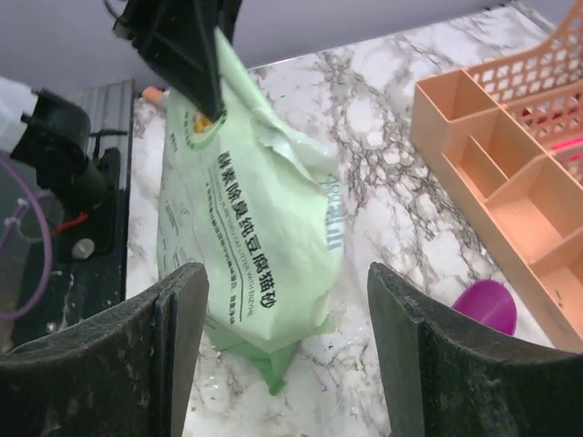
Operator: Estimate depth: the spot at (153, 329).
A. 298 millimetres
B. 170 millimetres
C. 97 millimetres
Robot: C. 97 millimetres
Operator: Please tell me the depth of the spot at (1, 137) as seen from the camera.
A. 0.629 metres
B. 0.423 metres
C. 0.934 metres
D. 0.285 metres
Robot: B. 0.423 metres
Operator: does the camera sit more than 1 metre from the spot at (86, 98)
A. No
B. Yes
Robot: A. No
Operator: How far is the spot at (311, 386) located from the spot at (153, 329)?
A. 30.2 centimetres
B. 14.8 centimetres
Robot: A. 30.2 centimetres
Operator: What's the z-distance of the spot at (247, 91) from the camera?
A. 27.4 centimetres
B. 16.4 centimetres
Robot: A. 27.4 centimetres
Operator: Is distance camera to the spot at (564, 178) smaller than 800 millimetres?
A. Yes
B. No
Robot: A. Yes
